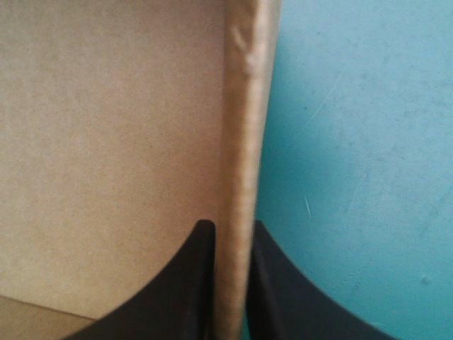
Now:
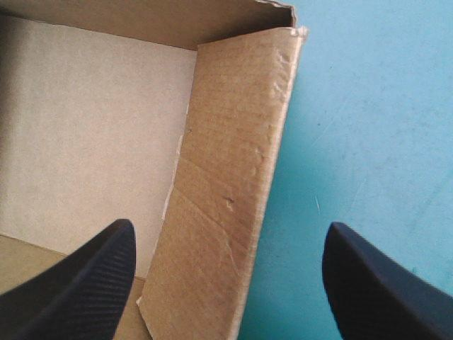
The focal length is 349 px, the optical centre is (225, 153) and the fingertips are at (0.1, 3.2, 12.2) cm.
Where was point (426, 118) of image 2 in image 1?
[441, 95]
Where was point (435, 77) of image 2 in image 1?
[451, 41]
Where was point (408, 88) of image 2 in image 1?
[419, 56]
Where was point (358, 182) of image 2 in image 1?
[356, 178]
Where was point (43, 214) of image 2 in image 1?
out of view
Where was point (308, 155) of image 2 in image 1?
[293, 148]
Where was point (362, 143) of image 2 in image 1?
[360, 129]
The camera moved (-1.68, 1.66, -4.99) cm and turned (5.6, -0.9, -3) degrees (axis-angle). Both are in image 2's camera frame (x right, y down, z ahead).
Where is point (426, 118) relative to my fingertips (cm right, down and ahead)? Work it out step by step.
Same point in image 1: (441, 95)
Lens distortion: small
With the camera's turn undone = (441, 95) rotated by (-5.6, 0.9, 3) degrees = (448, 141)
Disparity in y = 141 - 118 = 23 px
Pixels from centre = 141 - 153 = -12 px
Depth = (focal length · move down - pixels from centre · move ahead) / disparity = (349 · 1.66 - (-12) · (-4.99)) / 23 = (579.34 - 59.88) / 23 = 519.46 / 23 = 22.6 cm
Right of the camera = (x - centre x) · depth / focal length = (426 - 225) · 22.6 / 349 = 13.0 cm
Down from the camera = (y - centre y) · depth / focal length = (118 - 153) · 22.6 / 349 = -2.3 cm
Offset = (right, down, depth) - fingertips = (13.0, -2.3, 22.6) - (0.1, 3.2, 12.2) = (12.9, -5.5, 10.4) cm
Between the fingers? no
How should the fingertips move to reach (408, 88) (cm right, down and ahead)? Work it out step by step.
Same point in image 1: (419, 56)
Lens distortion: small
With the camera's turn undone = (419, 56) rotated by (-5.6, 0.9, 3) degrees = (426, 101)
Disparity in x = 426 - 408 = 18 px
Pixels from centre = 426 - 225 = 201 px
Depth = (focal length · move right - pixels from centre · move ahead) / disparity = (349 · (-1.68) - 201 · (-4.99)) / 18 = (-586.32 - (-1002.99)) / 18 = 416.67 / 18 = 23.1 cm
Right of the camera ≈ 12.0 cm
Down from the camera ≈ -4.3 cm
Offset = (right, down, depth) - fingertips = (12.0, -4.3, 23.1) - (0.1, 3.2, 12.2) = (11.9, -7.5, 10.9) cm
Between the fingers? no
